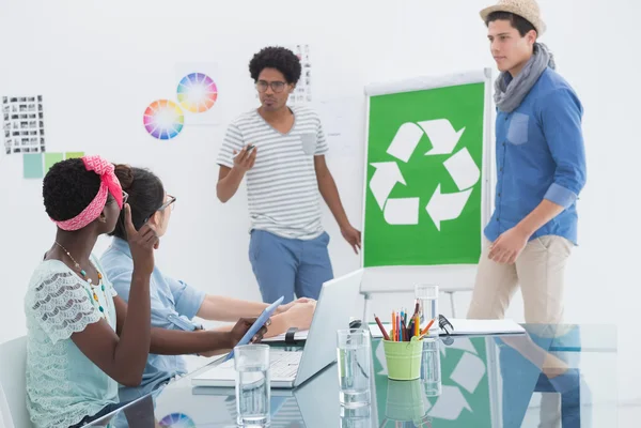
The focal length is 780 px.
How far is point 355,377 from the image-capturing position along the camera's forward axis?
1329mm

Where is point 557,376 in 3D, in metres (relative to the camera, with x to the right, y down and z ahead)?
(0.45, 0.31, 1.50)

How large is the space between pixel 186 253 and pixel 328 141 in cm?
92

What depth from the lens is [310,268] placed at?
11.4 ft

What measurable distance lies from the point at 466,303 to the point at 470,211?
20.7 inches

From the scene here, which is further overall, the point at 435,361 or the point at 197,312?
the point at 197,312

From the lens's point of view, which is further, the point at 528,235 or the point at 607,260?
the point at 607,260

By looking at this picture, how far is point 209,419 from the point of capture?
1283 mm

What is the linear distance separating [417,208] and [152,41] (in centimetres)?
157

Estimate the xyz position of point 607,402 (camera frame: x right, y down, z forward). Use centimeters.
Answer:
(49, 32, 134)

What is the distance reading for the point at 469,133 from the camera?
344cm

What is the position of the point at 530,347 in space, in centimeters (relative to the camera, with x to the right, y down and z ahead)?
(47, 30, 175)

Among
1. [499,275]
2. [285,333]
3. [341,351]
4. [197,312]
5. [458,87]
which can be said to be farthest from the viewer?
[458,87]

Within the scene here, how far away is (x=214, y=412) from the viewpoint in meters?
1.33

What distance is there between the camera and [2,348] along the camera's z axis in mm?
1557

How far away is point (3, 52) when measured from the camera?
13.1 ft

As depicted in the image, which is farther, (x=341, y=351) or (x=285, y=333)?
(x=285, y=333)

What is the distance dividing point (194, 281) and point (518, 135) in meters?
1.90

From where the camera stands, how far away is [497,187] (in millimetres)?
2879

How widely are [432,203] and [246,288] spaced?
3.44ft

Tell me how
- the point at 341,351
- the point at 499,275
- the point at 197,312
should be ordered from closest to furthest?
the point at 341,351 < the point at 197,312 < the point at 499,275

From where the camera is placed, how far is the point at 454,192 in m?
3.45

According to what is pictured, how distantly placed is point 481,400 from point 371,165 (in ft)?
7.60
